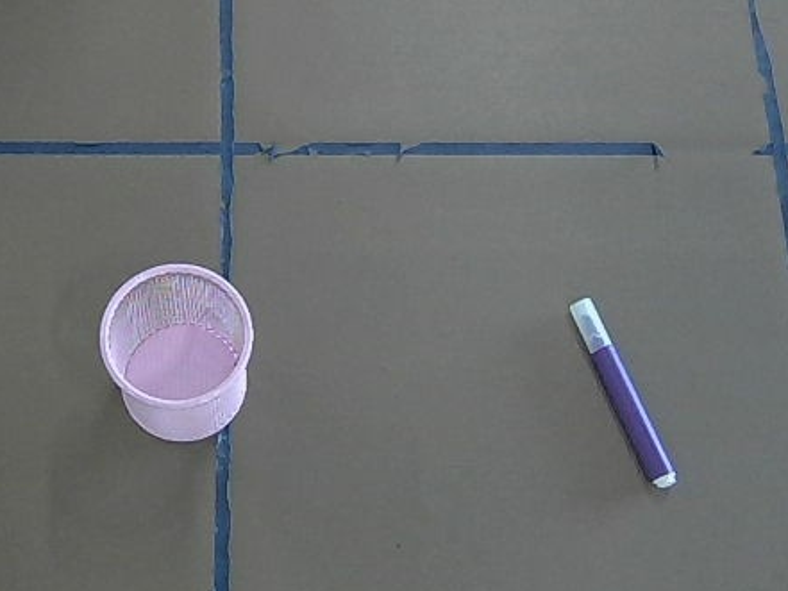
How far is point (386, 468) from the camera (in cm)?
81.9
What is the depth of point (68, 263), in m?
0.863
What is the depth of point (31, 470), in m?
0.814
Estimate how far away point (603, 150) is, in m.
0.898
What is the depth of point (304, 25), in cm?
93.6
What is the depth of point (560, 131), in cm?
90.2
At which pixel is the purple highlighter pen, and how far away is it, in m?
(620, 391), 0.827 m
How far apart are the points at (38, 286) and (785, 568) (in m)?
0.521
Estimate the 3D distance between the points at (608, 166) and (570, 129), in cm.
3.8
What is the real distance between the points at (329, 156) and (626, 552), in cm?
33.6
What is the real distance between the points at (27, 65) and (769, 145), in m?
0.543
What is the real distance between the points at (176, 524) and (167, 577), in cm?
3.4
